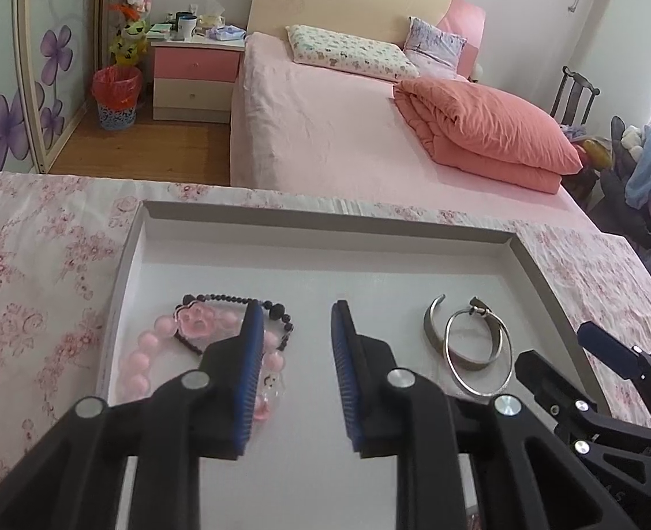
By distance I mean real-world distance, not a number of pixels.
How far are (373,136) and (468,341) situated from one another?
0.99 metres

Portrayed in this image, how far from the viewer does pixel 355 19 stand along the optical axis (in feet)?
5.43

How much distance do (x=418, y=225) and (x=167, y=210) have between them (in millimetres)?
190

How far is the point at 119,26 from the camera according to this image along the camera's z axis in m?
1.30

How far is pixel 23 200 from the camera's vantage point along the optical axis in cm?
21.2

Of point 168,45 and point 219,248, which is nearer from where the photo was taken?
point 219,248

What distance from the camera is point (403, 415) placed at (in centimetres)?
7.2

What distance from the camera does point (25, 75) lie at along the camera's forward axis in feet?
2.65

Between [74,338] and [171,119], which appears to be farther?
[171,119]

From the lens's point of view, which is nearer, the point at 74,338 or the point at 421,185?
the point at 74,338

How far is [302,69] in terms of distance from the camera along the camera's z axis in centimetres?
138.8

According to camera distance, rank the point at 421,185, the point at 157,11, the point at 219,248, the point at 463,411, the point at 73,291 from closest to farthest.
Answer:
the point at 463,411
the point at 73,291
the point at 219,248
the point at 421,185
the point at 157,11

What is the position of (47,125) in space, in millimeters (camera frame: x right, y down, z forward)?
(-1203, -575, 1093)

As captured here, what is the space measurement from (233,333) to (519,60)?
2.92 m

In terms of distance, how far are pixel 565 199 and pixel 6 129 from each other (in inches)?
89.57

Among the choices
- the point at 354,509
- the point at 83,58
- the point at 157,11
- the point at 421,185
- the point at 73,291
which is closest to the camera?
the point at 354,509

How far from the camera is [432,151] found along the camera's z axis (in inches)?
44.71

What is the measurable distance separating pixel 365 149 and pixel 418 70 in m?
0.92

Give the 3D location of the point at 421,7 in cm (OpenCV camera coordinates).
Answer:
(61.2, -150.7, 165.4)

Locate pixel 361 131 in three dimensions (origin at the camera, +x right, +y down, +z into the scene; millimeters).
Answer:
(125, -438, 1114)

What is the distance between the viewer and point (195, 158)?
58.69 inches

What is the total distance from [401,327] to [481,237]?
127 millimetres

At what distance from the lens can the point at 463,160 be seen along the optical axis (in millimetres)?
1097
